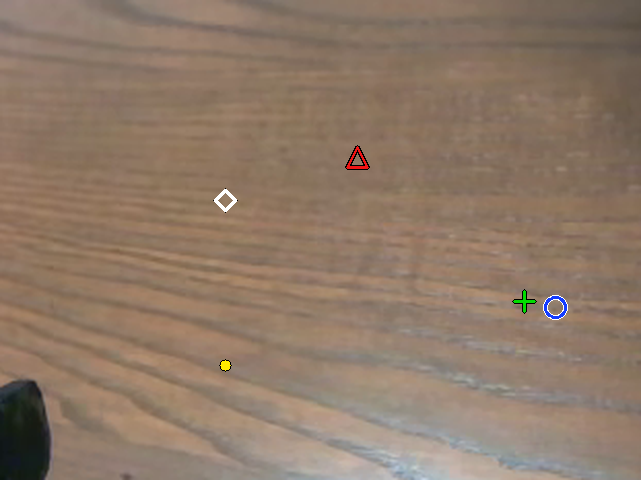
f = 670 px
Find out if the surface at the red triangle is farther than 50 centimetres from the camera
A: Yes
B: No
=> B
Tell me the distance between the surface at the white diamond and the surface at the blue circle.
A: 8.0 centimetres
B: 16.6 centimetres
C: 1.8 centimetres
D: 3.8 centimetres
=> B
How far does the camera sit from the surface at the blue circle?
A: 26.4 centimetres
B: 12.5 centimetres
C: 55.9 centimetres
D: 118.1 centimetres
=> A
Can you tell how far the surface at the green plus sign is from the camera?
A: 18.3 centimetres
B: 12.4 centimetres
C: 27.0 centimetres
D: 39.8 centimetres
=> C
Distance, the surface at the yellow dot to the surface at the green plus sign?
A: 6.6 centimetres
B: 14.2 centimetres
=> B
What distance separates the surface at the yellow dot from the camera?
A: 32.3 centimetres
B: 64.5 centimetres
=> A
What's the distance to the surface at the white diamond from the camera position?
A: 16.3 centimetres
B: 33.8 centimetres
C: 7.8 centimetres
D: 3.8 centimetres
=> B
